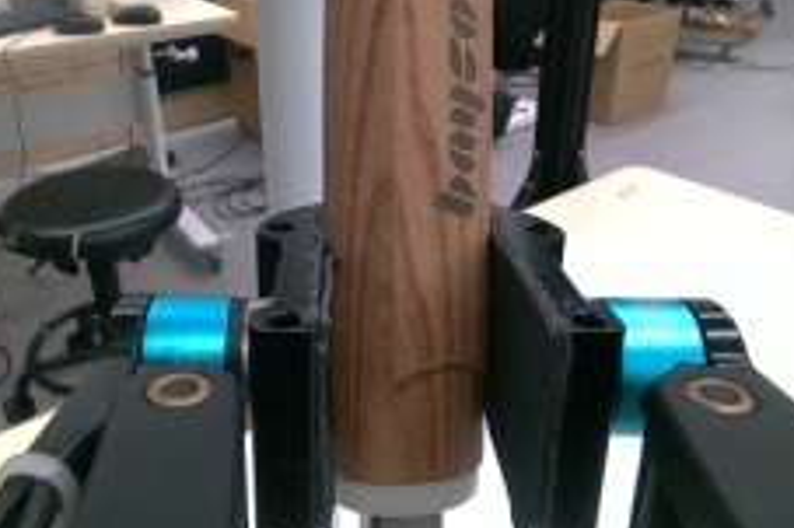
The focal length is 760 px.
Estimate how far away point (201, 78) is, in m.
2.936
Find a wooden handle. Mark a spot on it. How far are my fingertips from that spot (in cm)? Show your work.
Where the fingertips would meet: pixel (394, 284), depth ≈ 11.4 cm
Wooden handle: pixel (407, 54), depth ≈ 9.2 cm
Ahead = object depth − fingertip depth = 9.2 − 11.4 = -2.2 cm
Right of the fingertips ≈ 0.0 cm
Down from the fingertips ≈ -2.9 cm
Distance = √(ahead² + right² + down²) = √((-2.2)² + 0.0² + (-2.9)²) = 3.6 cm
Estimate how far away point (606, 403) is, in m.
0.076
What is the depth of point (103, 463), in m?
0.060
